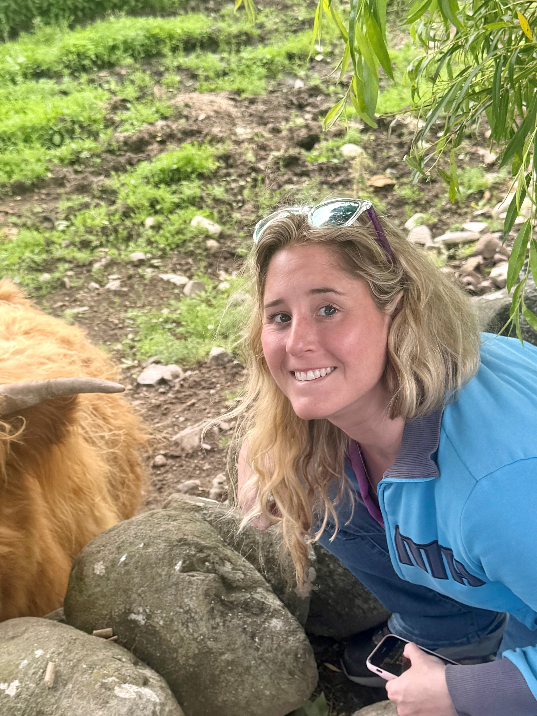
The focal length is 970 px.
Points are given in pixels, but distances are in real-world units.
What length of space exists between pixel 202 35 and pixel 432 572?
885 centimetres

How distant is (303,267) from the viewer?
2.48 metres

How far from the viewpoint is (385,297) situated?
249 centimetres

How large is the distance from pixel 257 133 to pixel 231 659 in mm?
6105

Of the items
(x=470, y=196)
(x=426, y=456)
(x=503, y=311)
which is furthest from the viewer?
(x=470, y=196)

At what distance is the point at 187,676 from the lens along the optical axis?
118 inches

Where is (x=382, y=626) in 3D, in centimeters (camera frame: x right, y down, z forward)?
(43, 103, 371)

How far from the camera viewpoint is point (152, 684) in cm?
274

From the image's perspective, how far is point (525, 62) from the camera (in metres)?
2.51

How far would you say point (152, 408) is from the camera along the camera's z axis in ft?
18.0

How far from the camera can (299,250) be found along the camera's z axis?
2494mm

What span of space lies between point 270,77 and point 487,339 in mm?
7231

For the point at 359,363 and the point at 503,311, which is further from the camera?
the point at 503,311

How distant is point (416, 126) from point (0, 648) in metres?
6.19

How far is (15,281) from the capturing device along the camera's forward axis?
6.64m

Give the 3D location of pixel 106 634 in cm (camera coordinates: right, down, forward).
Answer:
(-53, 90, 309)

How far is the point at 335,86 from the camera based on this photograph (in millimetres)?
9301

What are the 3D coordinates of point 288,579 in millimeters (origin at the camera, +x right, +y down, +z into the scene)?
(69, 805, 3500)

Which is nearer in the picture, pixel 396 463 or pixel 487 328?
pixel 396 463

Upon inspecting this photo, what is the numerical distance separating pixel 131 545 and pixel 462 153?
484 cm

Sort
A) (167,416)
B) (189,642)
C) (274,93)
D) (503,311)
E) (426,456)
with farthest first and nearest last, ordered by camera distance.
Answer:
1. (274,93)
2. (167,416)
3. (503,311)
4. (189,642)
5. (426,456)

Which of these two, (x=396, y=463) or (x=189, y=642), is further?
(x=189, y=642)

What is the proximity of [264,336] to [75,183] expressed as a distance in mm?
5827
